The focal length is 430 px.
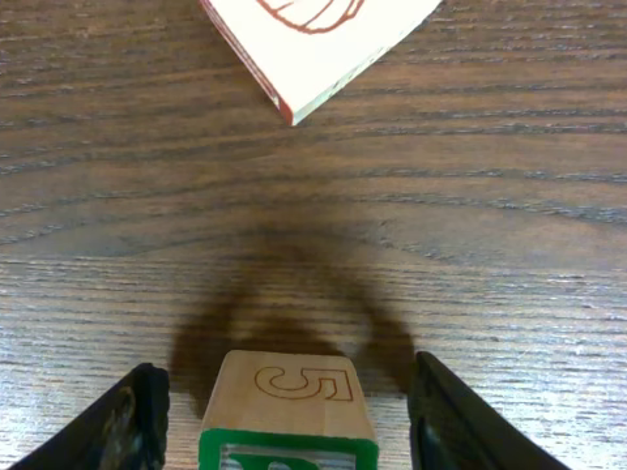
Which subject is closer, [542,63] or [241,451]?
[241,451]

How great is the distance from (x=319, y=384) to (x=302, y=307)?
0.019 metres

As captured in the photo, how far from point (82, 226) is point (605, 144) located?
0.380 ft

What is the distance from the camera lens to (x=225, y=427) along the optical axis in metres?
0.068

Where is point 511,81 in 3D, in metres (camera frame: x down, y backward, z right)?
(-0.032, -0.092, 0.041)

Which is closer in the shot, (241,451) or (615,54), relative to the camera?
(241,451)

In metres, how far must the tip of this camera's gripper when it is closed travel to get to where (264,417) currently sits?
0.023

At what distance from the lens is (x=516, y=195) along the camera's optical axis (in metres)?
0.096

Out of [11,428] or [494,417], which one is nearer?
[494,417]

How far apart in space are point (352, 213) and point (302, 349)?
34mm

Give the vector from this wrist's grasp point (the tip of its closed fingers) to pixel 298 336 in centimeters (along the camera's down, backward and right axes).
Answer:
(-1.0, -0.4, 0.6)

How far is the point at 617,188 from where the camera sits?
0.318 ft

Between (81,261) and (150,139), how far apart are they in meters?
0.033

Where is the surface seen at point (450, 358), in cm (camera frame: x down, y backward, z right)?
(2.9, -10.2, 3.1)

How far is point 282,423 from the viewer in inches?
2.80

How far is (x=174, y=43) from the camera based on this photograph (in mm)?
87

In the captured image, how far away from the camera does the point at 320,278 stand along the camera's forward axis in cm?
9.7

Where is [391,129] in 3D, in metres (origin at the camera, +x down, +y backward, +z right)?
(-0.023, -0.093, 0.016)

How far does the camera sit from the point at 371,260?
9.7 cm

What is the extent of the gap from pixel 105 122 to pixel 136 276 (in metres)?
0.035

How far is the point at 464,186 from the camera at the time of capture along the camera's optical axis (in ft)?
0.313

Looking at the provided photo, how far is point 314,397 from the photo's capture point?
8.0 cm

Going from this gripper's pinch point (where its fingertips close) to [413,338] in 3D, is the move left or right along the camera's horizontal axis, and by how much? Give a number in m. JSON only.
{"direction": "right", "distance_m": 0.033}
